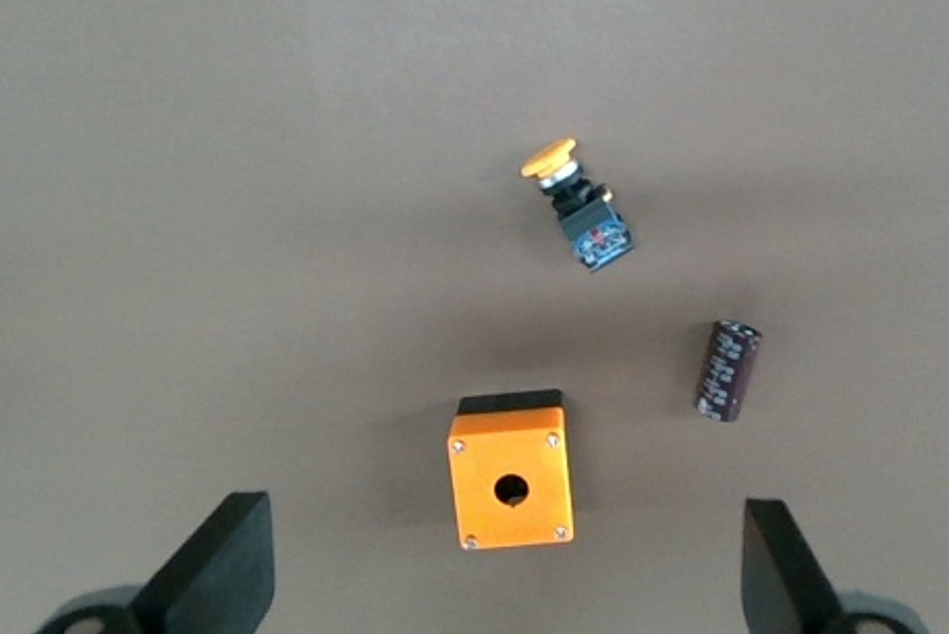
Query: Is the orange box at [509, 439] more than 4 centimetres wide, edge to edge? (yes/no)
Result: yes
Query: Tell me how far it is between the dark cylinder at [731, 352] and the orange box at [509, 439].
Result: 15.3 centimetres
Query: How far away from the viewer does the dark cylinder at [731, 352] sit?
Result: 52.1 centimetres
